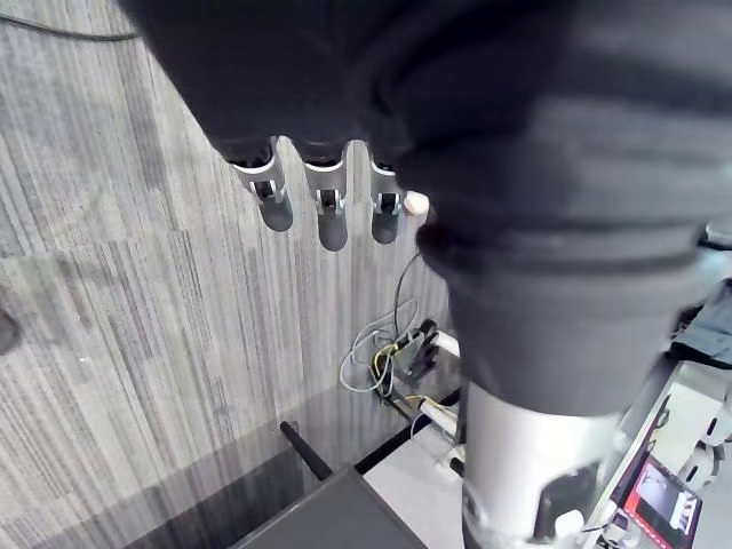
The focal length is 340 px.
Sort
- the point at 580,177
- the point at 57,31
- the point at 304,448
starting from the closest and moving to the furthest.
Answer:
1. the point at 580,177
2. the point at 57,31
3. the point at 304,448

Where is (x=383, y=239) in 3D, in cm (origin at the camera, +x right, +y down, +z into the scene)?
(0.4, -2.5, 18.0)

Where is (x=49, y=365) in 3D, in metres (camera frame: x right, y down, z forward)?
(-0.564, 0.135, 0.594)

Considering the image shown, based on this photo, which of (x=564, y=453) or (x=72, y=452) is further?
(x=72, y=452)

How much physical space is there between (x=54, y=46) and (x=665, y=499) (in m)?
1.764

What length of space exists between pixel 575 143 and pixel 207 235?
0.746 m

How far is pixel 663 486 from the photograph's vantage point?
1100mm

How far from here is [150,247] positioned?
0.629m

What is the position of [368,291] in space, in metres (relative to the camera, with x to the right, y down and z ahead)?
(-0.022, 0.014, 1.080)

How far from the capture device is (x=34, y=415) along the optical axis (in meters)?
0.606

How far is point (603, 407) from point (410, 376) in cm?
139.3

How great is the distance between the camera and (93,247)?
57.1 cm

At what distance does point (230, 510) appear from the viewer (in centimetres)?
104.1

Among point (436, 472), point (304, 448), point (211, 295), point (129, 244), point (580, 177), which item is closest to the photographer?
point (580, 177)

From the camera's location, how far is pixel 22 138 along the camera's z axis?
18.35 inches

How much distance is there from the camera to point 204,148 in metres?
0.625

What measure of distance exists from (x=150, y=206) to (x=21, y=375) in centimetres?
35.2

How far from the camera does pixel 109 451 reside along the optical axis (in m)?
0.725

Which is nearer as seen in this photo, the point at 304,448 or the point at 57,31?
the point at 57,31

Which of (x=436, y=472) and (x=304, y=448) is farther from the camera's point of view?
(x=436, y=472)

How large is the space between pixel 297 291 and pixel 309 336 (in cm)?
15.8

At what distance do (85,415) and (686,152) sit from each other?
90.5 cm

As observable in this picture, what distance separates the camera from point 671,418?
1.165m
